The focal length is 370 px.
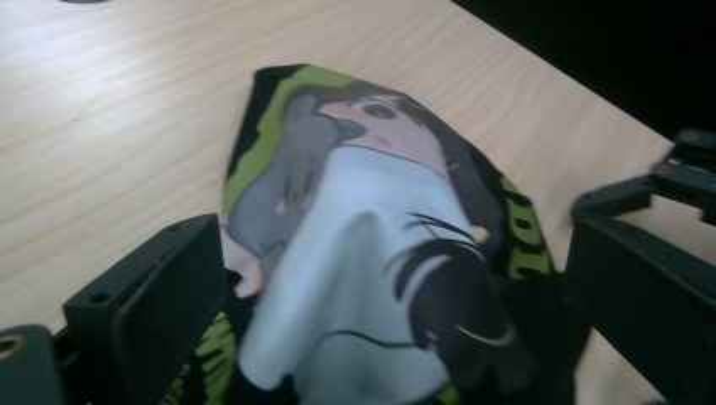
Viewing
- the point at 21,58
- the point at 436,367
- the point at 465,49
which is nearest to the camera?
the point at 436,367

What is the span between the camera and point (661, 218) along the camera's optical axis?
0.781ft

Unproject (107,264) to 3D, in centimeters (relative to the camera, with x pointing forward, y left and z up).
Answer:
(14.5, 10.0, -2.5)

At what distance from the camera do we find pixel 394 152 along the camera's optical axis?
0.112 metres

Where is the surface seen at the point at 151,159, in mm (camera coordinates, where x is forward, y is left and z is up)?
(176, 100, 21)

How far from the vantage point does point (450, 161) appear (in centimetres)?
18.9

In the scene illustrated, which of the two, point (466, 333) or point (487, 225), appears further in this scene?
point (487, 225)

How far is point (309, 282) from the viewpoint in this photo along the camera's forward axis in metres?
0.085

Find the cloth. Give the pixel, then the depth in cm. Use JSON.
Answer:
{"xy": [380, 253], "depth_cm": 8.4}

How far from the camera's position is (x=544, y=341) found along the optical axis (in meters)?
0.130

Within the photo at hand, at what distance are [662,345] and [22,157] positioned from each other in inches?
9.13

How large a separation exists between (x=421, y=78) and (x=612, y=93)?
21.3 cm

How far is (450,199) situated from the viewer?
105 millimetres

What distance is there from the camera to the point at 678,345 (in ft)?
0.214

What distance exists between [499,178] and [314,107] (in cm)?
10.5

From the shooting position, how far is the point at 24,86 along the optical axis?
0.600ft

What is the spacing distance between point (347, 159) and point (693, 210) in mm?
275

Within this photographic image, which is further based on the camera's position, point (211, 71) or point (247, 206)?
point (211, 71)
